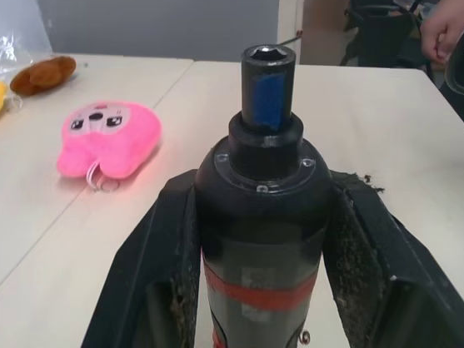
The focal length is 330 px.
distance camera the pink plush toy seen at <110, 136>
0.289 m
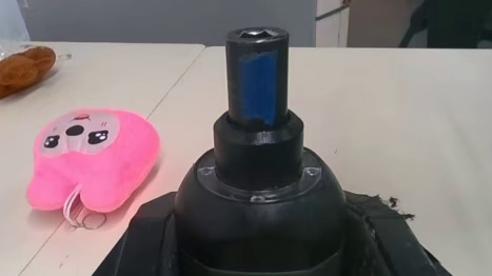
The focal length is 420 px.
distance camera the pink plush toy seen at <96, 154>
0.280 m
